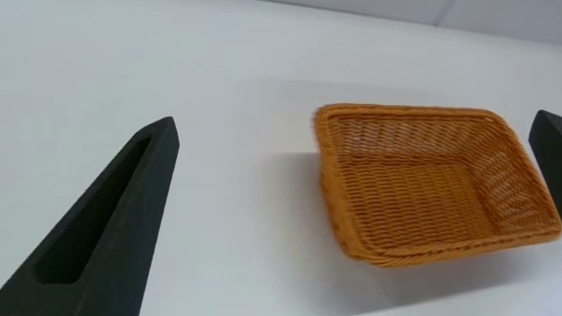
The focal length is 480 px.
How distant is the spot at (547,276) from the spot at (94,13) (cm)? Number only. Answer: 67.6
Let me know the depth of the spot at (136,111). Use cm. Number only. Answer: 55.6
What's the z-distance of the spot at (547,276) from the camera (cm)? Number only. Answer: 60.5
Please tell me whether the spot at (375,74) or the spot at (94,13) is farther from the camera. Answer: spot at (375,74)
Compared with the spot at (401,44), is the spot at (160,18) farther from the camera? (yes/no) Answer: No
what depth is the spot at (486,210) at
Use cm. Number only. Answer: 61.6
